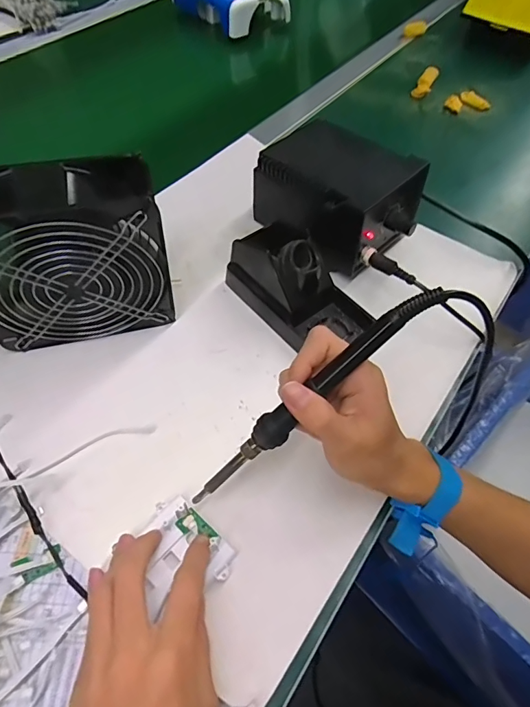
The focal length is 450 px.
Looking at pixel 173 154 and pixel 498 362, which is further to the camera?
pixel 173 154

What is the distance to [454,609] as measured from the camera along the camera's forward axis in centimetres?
46.4

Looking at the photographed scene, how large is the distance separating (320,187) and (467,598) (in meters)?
0.439

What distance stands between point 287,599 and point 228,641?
0.050 meters

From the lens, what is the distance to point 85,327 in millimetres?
386

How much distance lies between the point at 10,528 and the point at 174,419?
0.138 meters

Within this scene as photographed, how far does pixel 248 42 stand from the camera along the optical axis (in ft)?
2.526

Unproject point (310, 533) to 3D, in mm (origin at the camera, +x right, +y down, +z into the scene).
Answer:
(36, 141, 348)

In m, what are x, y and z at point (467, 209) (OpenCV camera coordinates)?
(0.288, -0.205, 0.634)

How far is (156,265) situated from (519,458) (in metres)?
0.768

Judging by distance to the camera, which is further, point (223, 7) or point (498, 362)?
point (223, 7)

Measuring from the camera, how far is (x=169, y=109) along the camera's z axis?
0.840m

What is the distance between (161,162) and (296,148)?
0.545 m

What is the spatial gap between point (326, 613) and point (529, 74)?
0.837 m

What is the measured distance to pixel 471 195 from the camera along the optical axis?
24.26 inches

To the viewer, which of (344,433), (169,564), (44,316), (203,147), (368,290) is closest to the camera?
(344,433)

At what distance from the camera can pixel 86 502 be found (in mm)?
333

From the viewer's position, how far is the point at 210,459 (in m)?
0.362

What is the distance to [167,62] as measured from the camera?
79.5 cm

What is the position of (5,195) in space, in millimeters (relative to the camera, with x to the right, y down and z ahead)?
(-171, -104, 293)

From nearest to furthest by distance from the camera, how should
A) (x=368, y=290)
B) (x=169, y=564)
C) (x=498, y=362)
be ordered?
(x=169, y=564), (x=368, y=290), (x=498, y=362)

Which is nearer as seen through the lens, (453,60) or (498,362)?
(498,362)

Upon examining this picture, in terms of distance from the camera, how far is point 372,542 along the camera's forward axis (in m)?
0.326
